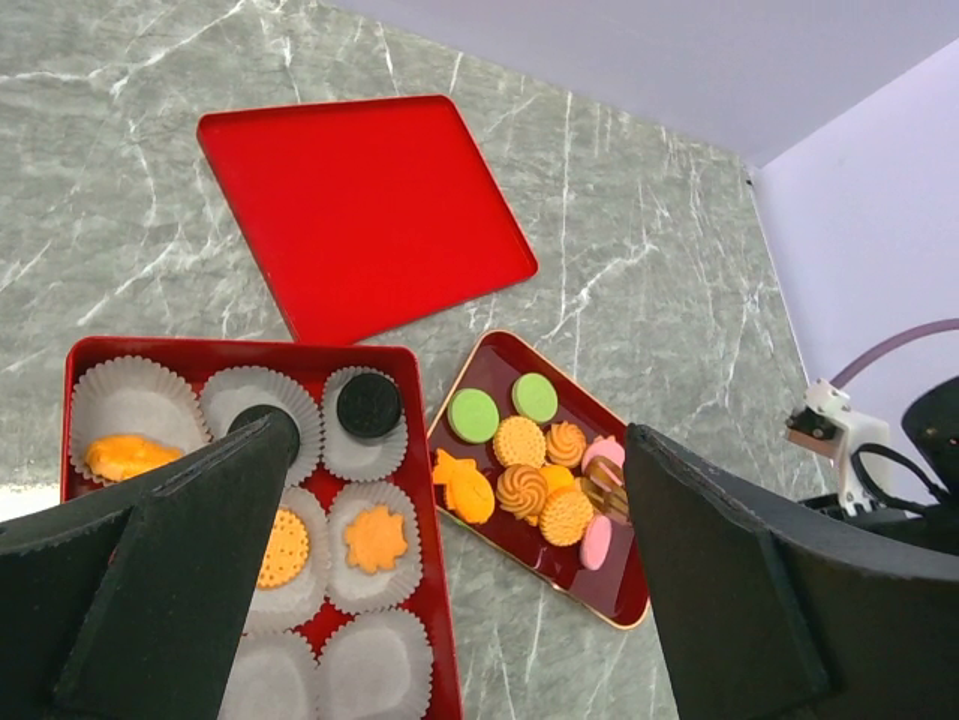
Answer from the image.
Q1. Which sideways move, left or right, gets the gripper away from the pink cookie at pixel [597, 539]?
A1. left

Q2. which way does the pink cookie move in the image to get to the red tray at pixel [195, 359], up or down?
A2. up

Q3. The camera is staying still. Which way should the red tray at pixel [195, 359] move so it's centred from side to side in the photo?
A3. right

